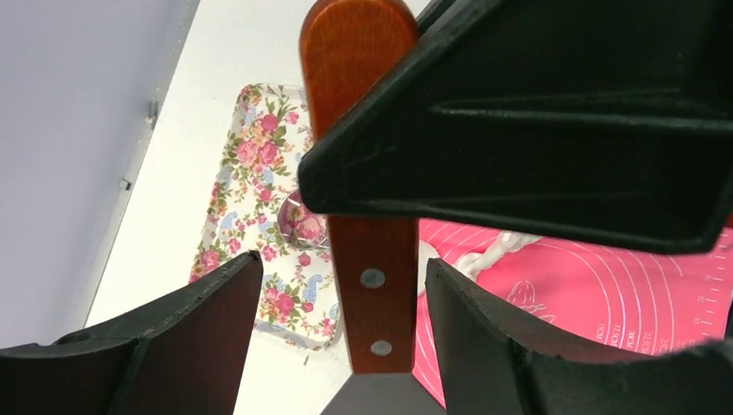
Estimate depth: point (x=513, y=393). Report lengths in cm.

It's 6.6 centimetres away.

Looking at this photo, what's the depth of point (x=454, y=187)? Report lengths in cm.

Roughly 8.6 centimetres.

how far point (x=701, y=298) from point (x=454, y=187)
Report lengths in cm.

The distance is about 38.3 centimetres.

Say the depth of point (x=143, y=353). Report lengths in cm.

Roughly 6.9 centimetres from the viewpoint.

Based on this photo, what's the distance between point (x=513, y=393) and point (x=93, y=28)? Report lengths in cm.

Around 65.6 centimetres, point to point.

